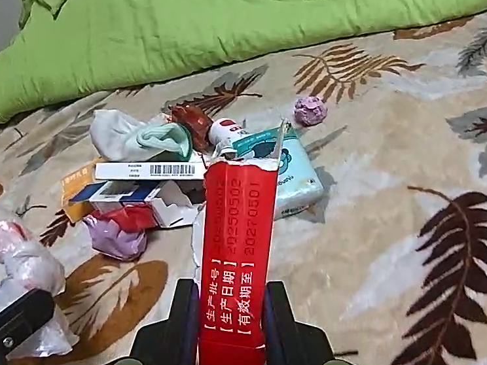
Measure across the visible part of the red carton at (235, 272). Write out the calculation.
Actual size: about 1.8 cm
Endpoints: (201, 271), (265, 273)
Size in pixels = sqrt((265 - 201)^2 + (273 - 271)^2) = 64 px
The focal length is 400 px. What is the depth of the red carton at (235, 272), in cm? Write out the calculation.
Depth = focal length * actual size / size in pixels = 400 * 1.8 / 64 = 11.2 cm
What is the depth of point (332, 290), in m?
0.239
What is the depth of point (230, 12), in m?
0.575
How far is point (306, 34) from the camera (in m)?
0.515
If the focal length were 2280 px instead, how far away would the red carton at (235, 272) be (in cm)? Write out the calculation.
Depth = focal length * actual size / size in pixels = 2280 * 1.8 / 64 = 64.1 cm
